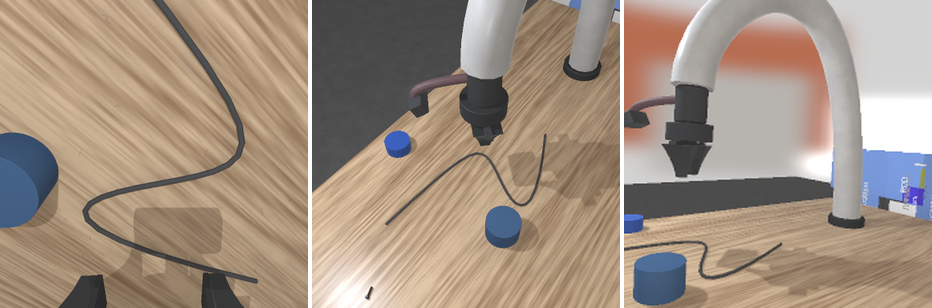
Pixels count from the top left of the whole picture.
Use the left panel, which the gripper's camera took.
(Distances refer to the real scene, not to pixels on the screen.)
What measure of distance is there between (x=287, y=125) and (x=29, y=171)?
193mm

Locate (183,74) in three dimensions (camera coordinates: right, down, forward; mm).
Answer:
(21, -57, 201)

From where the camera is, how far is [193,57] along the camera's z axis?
0.643ft

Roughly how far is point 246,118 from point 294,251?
150 millimetres

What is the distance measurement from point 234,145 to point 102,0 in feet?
0.46

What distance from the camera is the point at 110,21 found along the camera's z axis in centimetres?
18.9

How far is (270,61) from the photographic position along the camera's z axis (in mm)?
194

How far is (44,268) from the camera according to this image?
29.2 centimetres

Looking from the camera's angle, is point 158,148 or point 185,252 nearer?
point 158,148

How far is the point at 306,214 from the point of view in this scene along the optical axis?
248 mm

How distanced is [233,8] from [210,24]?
0.02 meters

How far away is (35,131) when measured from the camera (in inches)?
8.94

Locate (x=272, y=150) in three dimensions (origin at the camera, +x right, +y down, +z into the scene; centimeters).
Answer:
(9.6, -0.3, 22.3)

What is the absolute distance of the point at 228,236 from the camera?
0.864ft

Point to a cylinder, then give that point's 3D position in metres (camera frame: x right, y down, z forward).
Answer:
(9, 180), at (-0.098, 0.018, 0.200)

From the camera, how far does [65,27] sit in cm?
19.3
